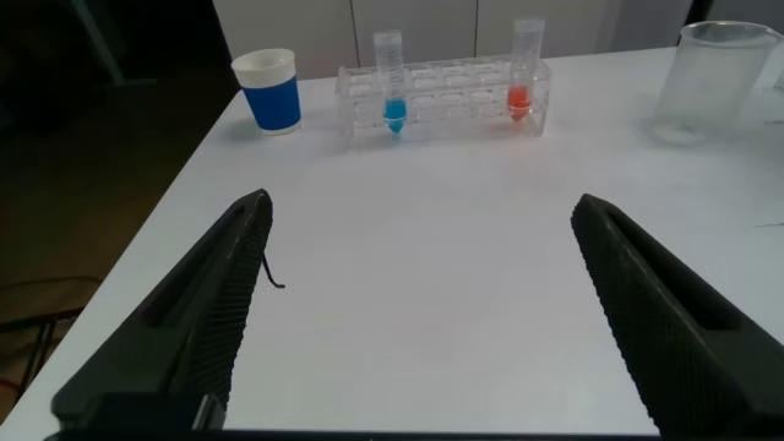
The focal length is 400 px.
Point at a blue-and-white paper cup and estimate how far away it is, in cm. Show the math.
Location: (265, 71)
Edges: (262, 51), (270, 134)
Size in pixels = √((270 − 262)² + (134 − 51)²) = 83 px
Actual size ≈ 10.5 cm
Depth = focal length × actual size / size in pixels = 400 × 10.5 / 83 = 50.6 cm
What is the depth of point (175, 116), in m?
2.410
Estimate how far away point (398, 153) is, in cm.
46.2
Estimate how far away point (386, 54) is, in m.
0.442
